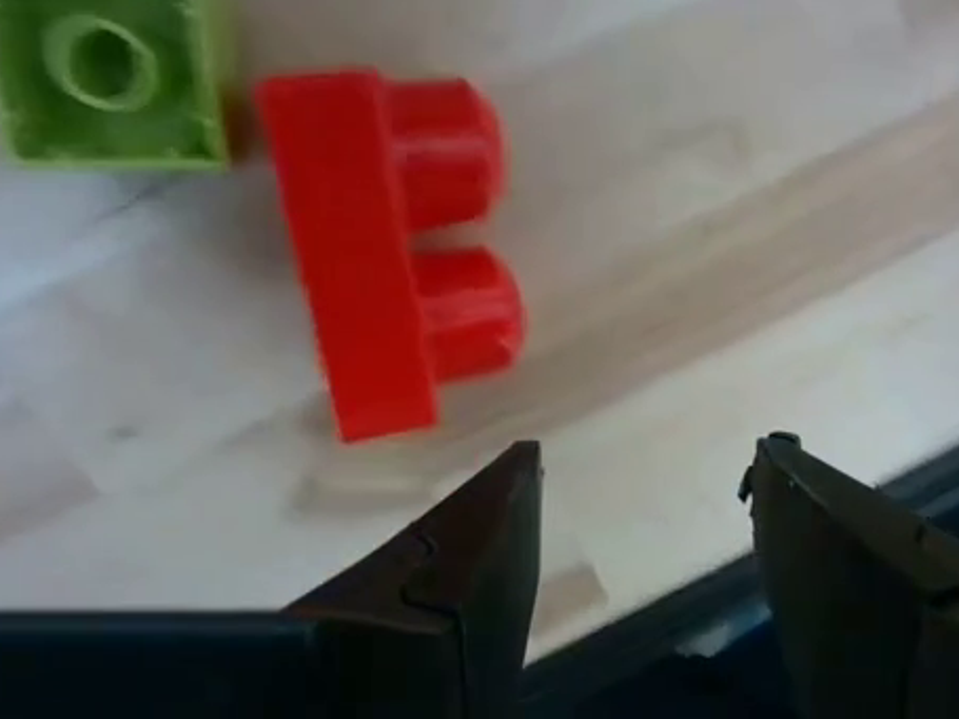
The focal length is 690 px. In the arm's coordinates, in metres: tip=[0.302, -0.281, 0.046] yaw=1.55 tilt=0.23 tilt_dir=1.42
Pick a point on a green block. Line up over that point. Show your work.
Green block: at (95, 57)
Where the gripper would land: (569, 339)
Offset right in the image: about -0.079 m
Offset up in the image: about 0.061 m
Image right, in the arm's axes = (cos(yaw), sin(yaw)) = (cos(1.55), sin(1.55)) = (0.021, 1.000)
Image up, in the arm's axes = (-sin(yaw), cos(yaw)) = (-1.000, 0.021)
Move = offset right * image right + offset up * image up = -0.079 * (0.021, 1.000) + 0.061 * (-1.000, 0.021) = (-0.063, -0.078) m
New position = tip + move = (0.302, -0.281) + (-0.063, -0.078) = (0.239, -0.359) m
Length of the move = sqrt((-0.063)^2 + (-0.078)^2) = 0.100 m
Lined up to begin with (within 0.02 m)? 0.100 >= 0.02, so no
